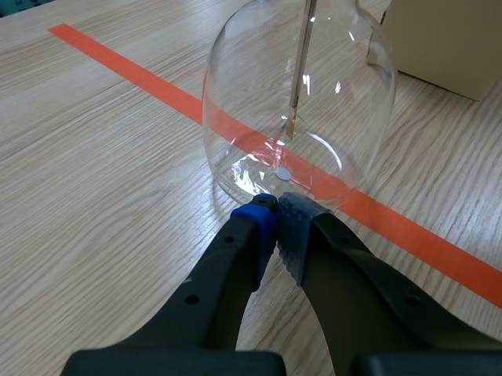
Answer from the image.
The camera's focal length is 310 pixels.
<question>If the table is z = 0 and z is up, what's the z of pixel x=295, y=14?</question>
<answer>9.7 cm</answer>
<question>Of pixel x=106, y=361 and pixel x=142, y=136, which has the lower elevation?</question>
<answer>pixel x=142, y=136</answer>
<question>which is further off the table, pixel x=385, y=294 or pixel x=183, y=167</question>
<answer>pixel x=385, y=294</answer>
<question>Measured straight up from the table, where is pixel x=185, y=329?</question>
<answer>8.3 cm</answer>
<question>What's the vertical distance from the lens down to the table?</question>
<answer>14.6 cm</answer>
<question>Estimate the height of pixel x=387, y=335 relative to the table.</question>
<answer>7.4 cm</answer>
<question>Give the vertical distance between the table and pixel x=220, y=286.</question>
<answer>7.5 cm</answer>
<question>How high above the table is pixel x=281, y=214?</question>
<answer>4.4 cm</answer>
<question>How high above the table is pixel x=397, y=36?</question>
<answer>2.8 cm</answer>
